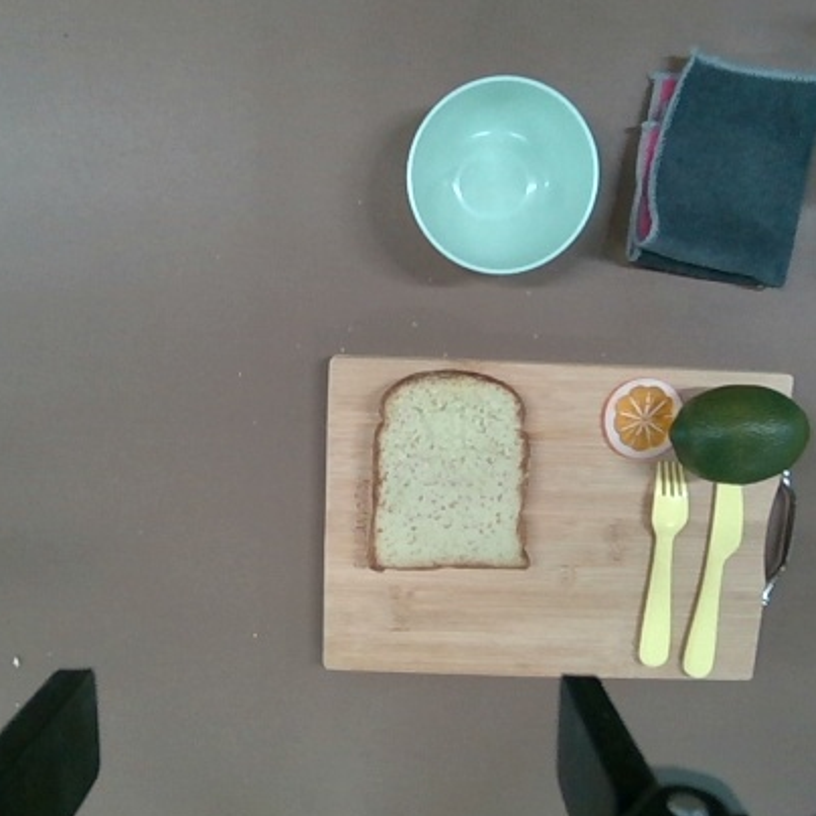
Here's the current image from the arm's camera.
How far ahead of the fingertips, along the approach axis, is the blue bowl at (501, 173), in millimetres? approximately 383 millimetres
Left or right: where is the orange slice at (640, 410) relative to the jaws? right
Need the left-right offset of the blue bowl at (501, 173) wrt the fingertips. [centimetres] right: 9.1 centimetres
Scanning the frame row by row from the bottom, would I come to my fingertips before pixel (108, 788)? no
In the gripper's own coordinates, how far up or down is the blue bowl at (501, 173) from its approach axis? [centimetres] up: 17.5 centimetres
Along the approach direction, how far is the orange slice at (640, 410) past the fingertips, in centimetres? approximately 38.9 centimetres
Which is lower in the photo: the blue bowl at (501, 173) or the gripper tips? the gripper tips
